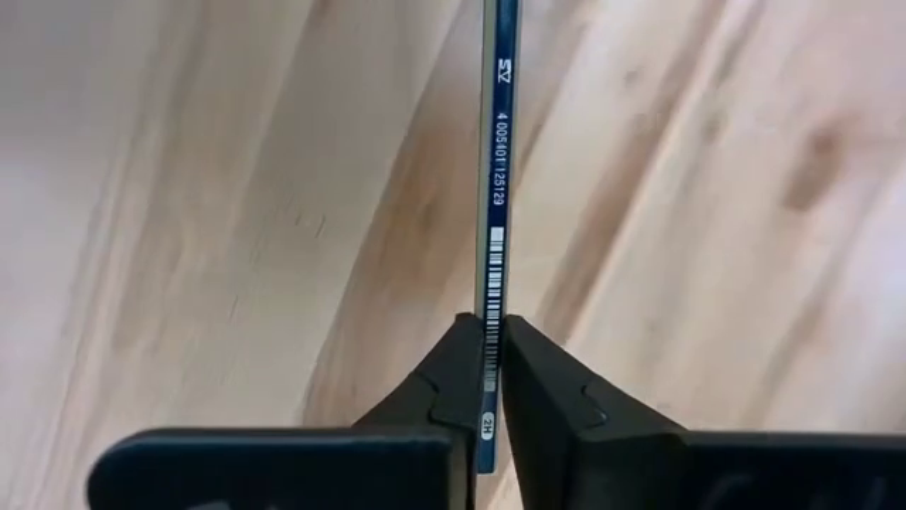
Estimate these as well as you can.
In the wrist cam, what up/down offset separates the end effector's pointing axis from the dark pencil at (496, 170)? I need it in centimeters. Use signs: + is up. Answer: 4.0
